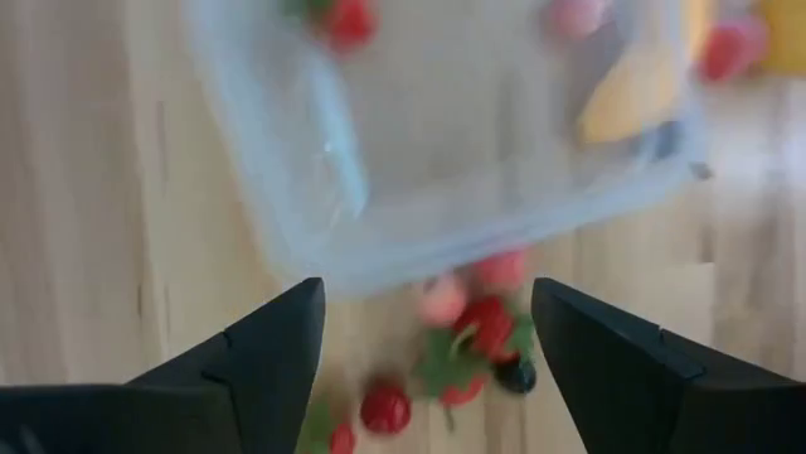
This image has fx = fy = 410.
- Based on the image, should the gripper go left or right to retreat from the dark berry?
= left
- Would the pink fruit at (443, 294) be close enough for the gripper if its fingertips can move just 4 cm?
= no
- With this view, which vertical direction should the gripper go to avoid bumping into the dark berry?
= up
